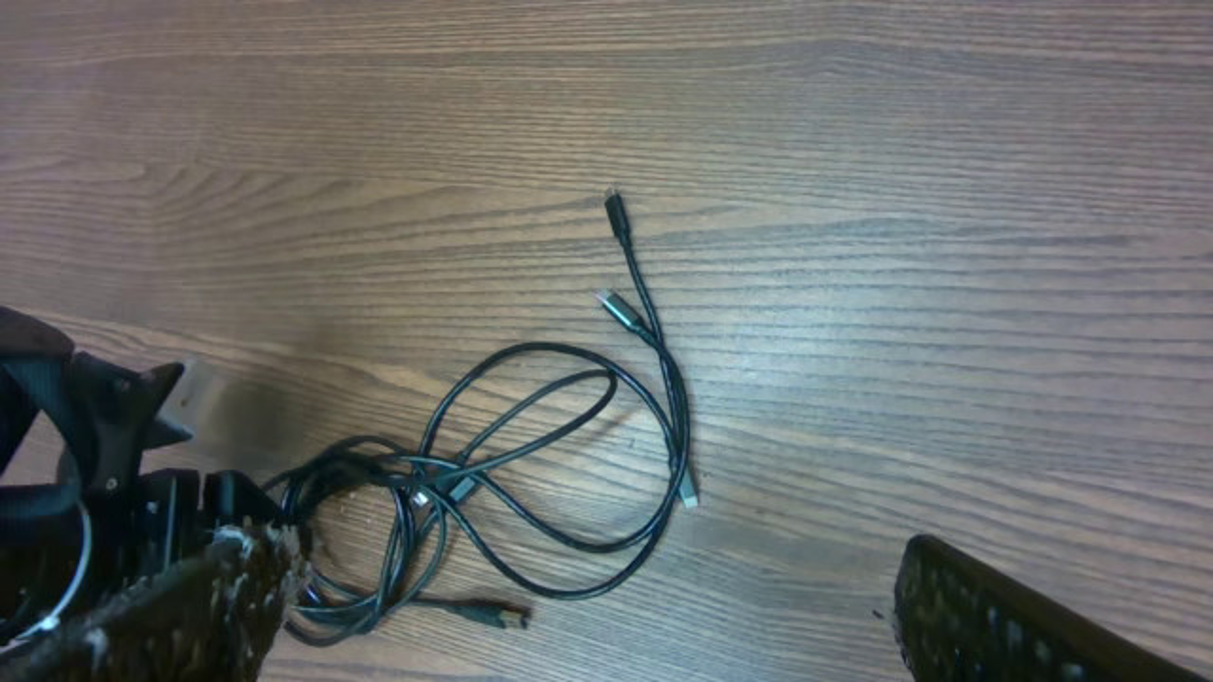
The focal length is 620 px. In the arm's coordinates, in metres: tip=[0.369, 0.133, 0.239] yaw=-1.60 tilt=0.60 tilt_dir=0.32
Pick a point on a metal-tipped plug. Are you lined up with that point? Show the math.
Metal-tipped plug: at (613, 302)
Where the gripper would land, going straight down: (708, 459)
Error right in the image ≈ -0.052 m
Error up in the image ≈ 0.088 m
Image right, in the arm's axes = (cos(yaw), sin(yaw)) = (cos(-1.60), sin(-1.60)) = (-0.029, -1.000)
Image up, in the arm's axes = (-sin(yaw), cos(yaw)) = (1.000, -0.029)
Move = error right * image right + error up * image up = -0.052 * (-0.029, -1.000) + 0.088 * (1.000, -0.029) = (0.090, 0.049) m
Target = tip + move = (0.369, 0.133) + (0.090, 0.049) = (0.459, 0.182) m
Length of the move = sqrt(0.090^2 + 0.049^2) = 0.102 m
Lined up (within 0.02 m)? 0.102 >= 0.02, so no
